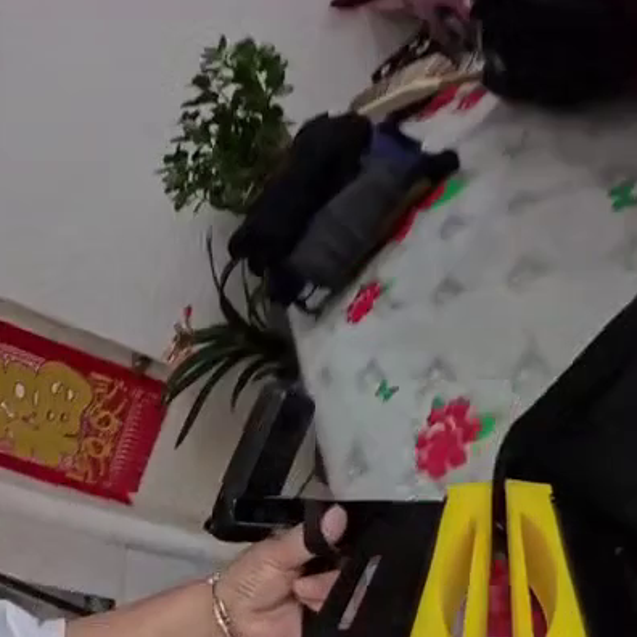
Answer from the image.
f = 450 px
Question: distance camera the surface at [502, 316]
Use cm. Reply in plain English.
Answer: The surface at [502, 316] is at a depth of 42.0 centimetres.

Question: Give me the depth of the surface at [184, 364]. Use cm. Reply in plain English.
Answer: The depth of the surface at [184, 364] is 152.6 centimetres.

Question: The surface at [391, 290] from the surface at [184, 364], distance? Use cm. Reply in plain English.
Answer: In the real scene, the surface at [391, 290] and the surface at [184, 364] are separated by 104.7 centimetres, point to point.

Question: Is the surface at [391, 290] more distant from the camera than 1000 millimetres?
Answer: No.

